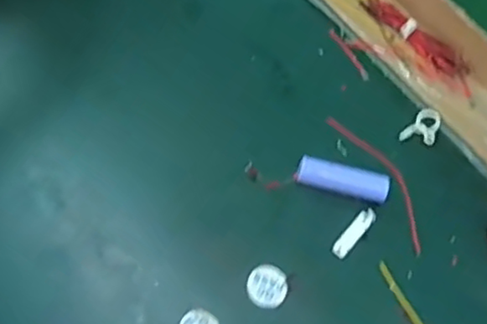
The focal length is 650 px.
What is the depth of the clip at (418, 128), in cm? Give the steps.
Endpoints: (400, 132), (439, 132)
Actual span ≈ 3.1 cm
Span in pixels = 439 - 400 = 39 px
Distance = focal length × actual span / span in pixels = 650 × 3.1 / 39 = 51.7 cm
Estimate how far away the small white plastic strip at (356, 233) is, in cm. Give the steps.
Endpoints: (372, 209), (335, 256)
Actual span ≈ 4.4 cm
Span in pixels = √((372 - 335)² + (256 - 209)²) = 60 px
Distance = focal length × actual span / span in pixels = 650 × 4.4 / 60 = 47.7 cm
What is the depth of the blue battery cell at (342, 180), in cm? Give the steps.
Endpoints: (297, 169), (389, 192)
Actual span ≈ 7.0 cm
Span in pixels = √((389 - 297)² + (192 - 169)²) = 95 px
Distance = focal length × actual span / span in pixels = 650 × 7.0 / 95 = 47.9 cm
